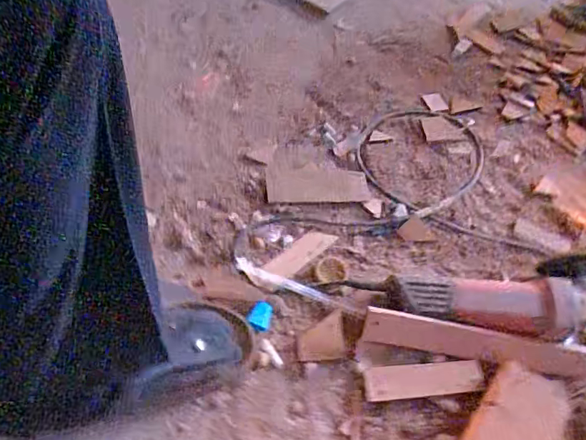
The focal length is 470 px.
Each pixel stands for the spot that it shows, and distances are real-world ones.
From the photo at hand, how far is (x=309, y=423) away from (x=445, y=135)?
0.508 metres

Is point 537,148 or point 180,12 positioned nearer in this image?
point 537,148

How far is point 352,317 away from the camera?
563mm

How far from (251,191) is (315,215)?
0.101 meters

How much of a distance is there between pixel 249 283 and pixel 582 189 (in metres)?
0.542

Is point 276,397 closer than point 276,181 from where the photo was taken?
Yes

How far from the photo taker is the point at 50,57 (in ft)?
0.815

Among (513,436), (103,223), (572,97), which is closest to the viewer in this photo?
(103,223)

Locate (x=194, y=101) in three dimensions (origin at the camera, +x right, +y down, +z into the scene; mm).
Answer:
(-159, -192, 761)

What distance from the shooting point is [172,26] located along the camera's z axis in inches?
35.20

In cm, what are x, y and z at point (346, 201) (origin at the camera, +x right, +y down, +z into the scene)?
(7.7, -2.6, 67.6)

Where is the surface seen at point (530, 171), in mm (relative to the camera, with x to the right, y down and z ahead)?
(376, -76, 748)

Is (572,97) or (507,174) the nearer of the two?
(507,174)

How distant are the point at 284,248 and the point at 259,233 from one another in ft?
0.134

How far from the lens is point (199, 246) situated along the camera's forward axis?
0.618 metres

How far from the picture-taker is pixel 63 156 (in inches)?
12.42

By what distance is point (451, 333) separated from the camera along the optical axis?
54.6cm

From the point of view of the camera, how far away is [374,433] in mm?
509

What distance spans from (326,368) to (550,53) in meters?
0.760

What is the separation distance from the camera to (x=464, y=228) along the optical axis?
67.4 cm

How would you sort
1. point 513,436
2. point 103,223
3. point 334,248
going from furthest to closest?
point 334,248 > point 513,436 > point 103,223

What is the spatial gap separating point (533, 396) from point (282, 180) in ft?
1.368

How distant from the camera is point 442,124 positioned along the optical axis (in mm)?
798
